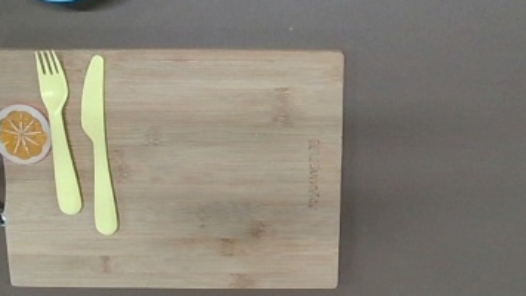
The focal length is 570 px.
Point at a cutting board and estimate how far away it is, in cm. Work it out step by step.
Pixel: (225, 136)
Edge pixels: (5, 169), (340, 169)
Apparent span = 340 − 5 = 335 px
Real span ≈ 32.3 cm
Depth = focal length × real span / apparent span = 570 × 32.3 / 335 = 55.0 cm
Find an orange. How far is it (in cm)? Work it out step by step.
Pixel: (18, 128)
Edge pixels: (21, 104), (21, 163)
Apparent span = 163 − 104 = 59 px
Real span ≈ 5.7 cm
Depth = focal length × real span / apparent span = 570 × 5.7 / 59 = 55.1 cm
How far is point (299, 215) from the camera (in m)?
0.559
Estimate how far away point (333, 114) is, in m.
0.540
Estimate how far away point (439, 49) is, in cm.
54.0
